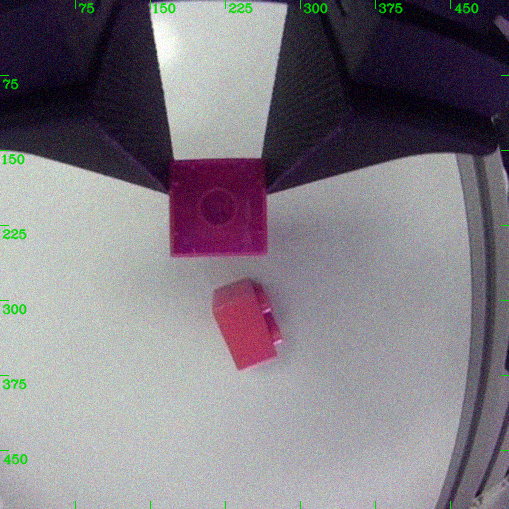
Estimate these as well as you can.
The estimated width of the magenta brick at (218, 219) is 3.1 centimeters.
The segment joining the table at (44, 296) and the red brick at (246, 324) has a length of 11.5 centimeters.
